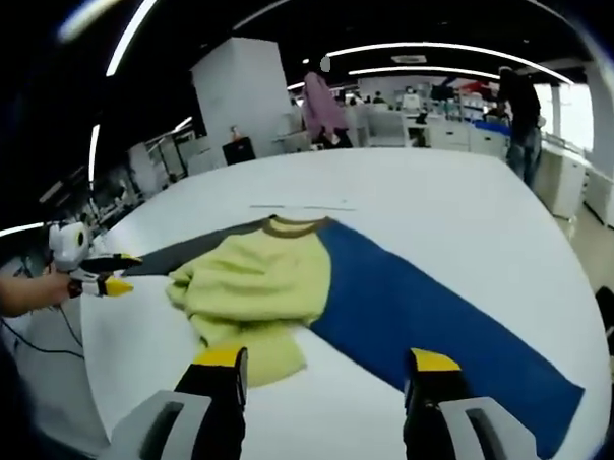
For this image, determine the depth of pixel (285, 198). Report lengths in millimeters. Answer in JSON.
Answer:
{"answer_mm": 517}
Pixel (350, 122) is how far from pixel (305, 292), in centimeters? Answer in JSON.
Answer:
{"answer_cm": 200.0}
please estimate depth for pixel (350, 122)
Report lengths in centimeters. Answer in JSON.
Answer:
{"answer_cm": 185.2}
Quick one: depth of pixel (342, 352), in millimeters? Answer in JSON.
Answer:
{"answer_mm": 174}
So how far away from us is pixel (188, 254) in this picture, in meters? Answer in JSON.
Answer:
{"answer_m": 0.408}
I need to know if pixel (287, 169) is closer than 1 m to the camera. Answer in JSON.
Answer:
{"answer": true}
